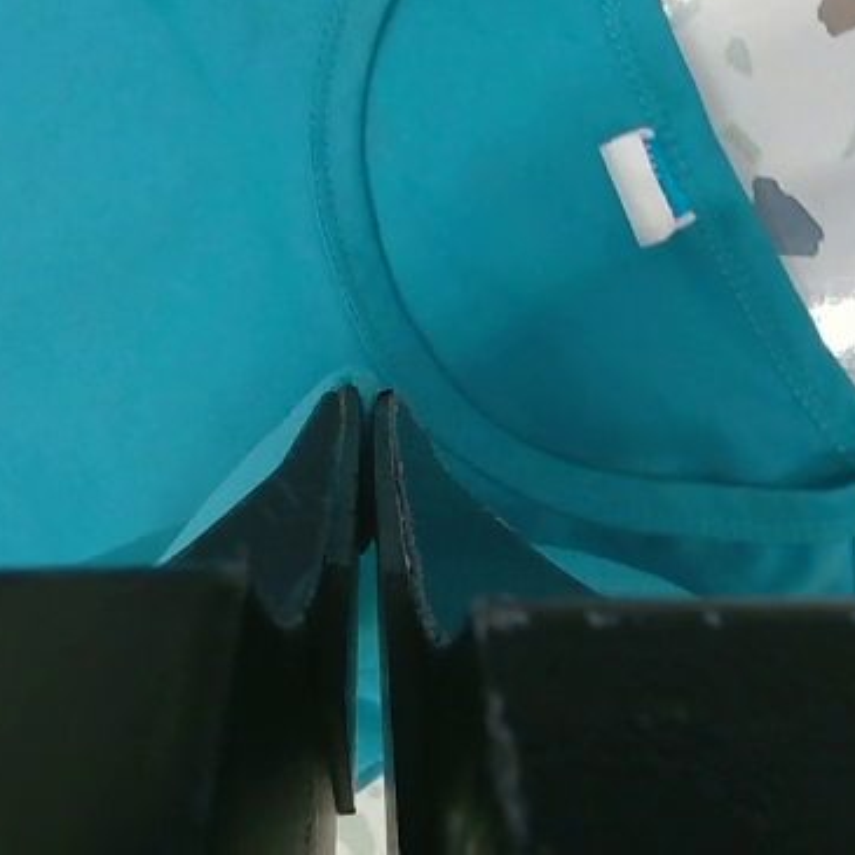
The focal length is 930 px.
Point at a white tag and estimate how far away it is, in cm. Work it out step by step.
Pixel: (652, 200)
Edge pixels: (620, 136), (669, 235)
Span in pixels = sqrt((669 - 620)^2 + (235 - 136)^2) = 110 px
Physical span ≈ 2.6 cm
Depth = focal length * physical span / span in pixels = 930 * 2.6 / 110 = 22.0 cm
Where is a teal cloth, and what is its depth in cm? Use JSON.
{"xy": [94, 94], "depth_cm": 25.3}
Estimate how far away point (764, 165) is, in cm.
21.3
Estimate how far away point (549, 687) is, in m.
0.031
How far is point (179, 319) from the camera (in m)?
0.264
